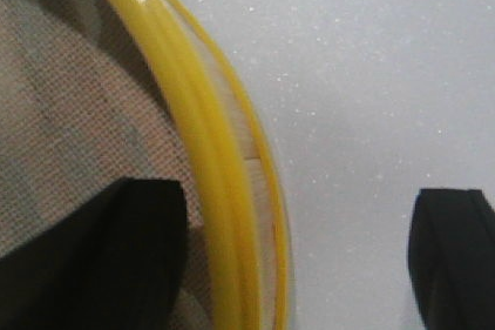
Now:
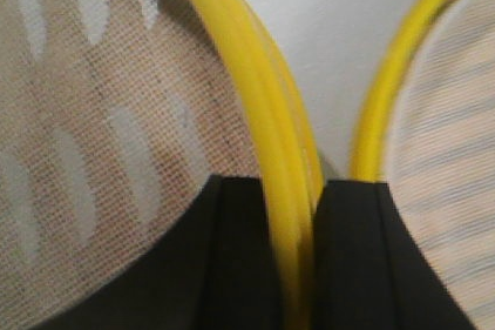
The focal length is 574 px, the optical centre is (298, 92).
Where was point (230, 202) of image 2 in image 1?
on the gripper
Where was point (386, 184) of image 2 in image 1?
on the gripper
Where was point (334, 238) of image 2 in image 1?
on the gripper
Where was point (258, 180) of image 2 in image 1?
on the gripper
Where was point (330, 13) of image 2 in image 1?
out of view
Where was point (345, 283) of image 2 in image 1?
on the gripper
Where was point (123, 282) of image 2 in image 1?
on the gripper
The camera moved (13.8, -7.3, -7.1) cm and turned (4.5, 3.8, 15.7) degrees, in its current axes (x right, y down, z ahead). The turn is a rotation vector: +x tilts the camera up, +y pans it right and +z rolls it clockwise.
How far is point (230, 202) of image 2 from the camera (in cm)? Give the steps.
Same point in image 1: it moves with the camera, so can't triangulate
Depth ≈ 10.4 cm
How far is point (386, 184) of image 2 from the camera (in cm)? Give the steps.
Same point in image 1: it moves with the camera, so can't triangulate
Depth ≈ 11.2 cm
